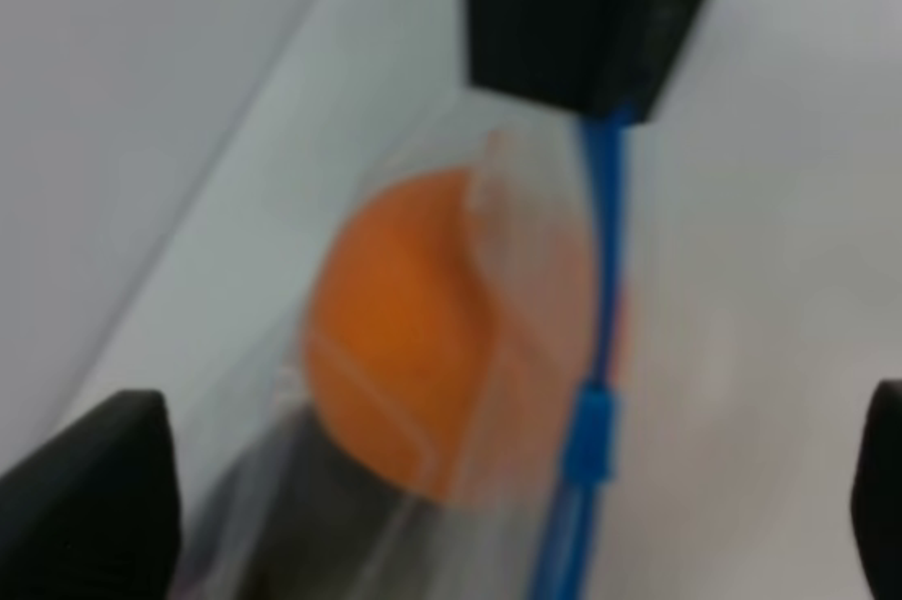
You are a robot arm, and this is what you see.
**How far away is the orange fruit seen at column 408, row 339 from the hand's fingertips? Answer in millimeters. Tell me briefly.**
roughly 120 mm

